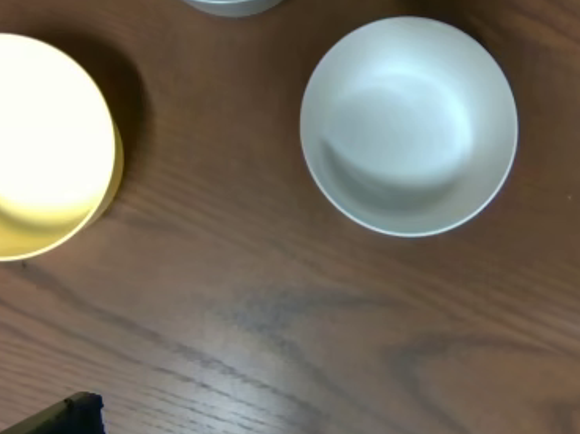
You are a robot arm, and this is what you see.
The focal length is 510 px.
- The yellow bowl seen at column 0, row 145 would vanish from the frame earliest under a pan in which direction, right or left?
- Right
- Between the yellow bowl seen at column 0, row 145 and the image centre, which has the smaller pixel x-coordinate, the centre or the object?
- The object
